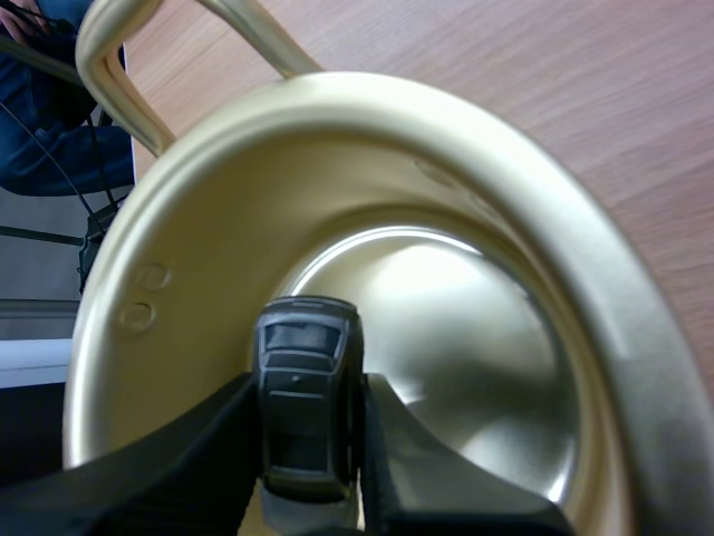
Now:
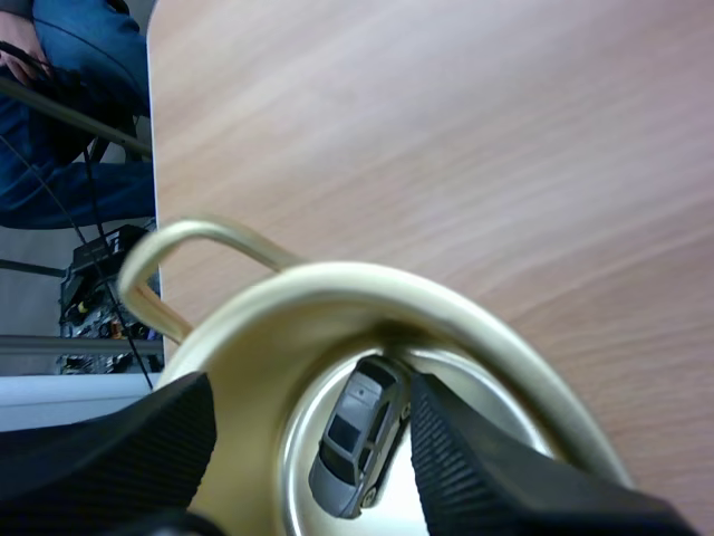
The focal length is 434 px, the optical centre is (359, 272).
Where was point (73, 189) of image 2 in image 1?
[80, 153]
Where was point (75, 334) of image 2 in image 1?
hidden
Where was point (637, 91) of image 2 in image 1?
out of view
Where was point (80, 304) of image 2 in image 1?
hidden
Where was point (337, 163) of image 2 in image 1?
hidden
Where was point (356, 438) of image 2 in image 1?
moved
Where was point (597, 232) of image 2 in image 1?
[653, 128]
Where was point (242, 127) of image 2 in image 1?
[218, 45]
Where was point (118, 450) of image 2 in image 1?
on the gripper
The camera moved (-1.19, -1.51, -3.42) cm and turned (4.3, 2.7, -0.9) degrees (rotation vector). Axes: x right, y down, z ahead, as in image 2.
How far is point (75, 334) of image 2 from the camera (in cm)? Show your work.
Match in image 1: hidden, so can't triangulate
Depth ≈ 125.8 cm
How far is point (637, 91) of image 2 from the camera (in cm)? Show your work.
Match in image 1: out of view, so can't triangulate
Depth ≈ 16.1 cm
